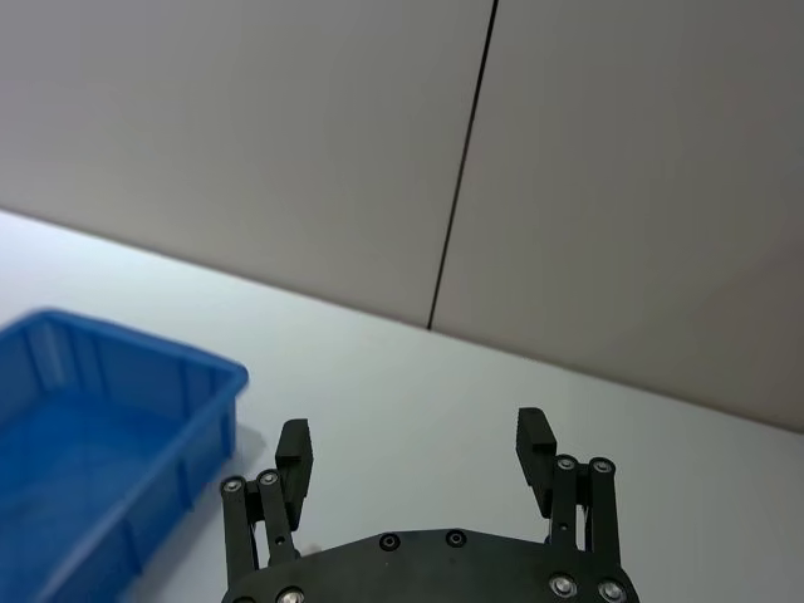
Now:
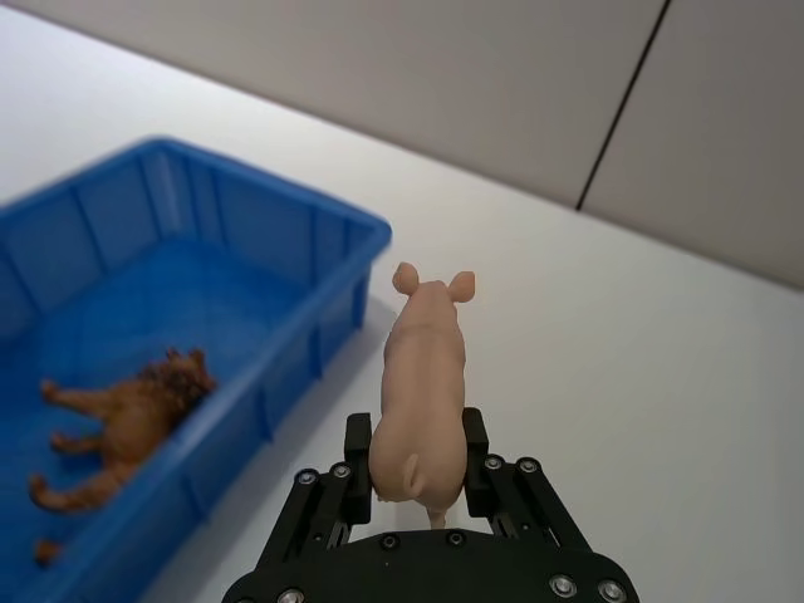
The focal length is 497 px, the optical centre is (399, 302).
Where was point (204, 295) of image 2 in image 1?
[84, 445]
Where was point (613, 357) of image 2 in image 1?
[449, 454]
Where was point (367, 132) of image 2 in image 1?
[246, 276]
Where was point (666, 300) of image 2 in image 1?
[495, 400]
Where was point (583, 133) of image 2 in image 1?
[419, 269]
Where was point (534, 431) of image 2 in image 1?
[379, 528]
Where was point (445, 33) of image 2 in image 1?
[301, 198]
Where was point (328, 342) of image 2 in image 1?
[197, 474]
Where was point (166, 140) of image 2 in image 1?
[50, 311]
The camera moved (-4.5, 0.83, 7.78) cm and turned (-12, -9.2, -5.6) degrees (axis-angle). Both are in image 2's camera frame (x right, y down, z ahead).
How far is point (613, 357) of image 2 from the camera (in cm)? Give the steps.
Same point in image 1: (449, 454)
Lens distortion: small
With the camera's turn undone = (449, 454) rotated by (12, 9.2, 5.6) degrees = (518, 356)
Parallax in x = 518 − 613 = -95 px
Pixels from centre = 518 − 399 = 119 px
Depth = (focal length × move right − pixels from centre × move ahead) / parallax = (497 × (-4.5) − 119 × 7.78) / (-95) = (-2236.5 − 925.82) / (-95) = -3162.32 / (-95) = 33.3 cm
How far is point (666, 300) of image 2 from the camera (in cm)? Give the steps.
Same point in image 1: (495, 400)
Lens distortion: small
With the camera's turn undone = (495, 400) rotated by (12, 9.2, 5.6) degrees = (573, 310)
Parallax in x = 573 − 666 = -93 px
Pixels from centre = 573 − 399 = 174 px
Depth = (focal length × move right − pixels from centre × move ahead) / parallax = (497 × (-4.5) − 174 × 7.78) / (-93) = (-2236.5 − 1353.72) / (-93) = -3590.22 / (-93) = 38.6 cm
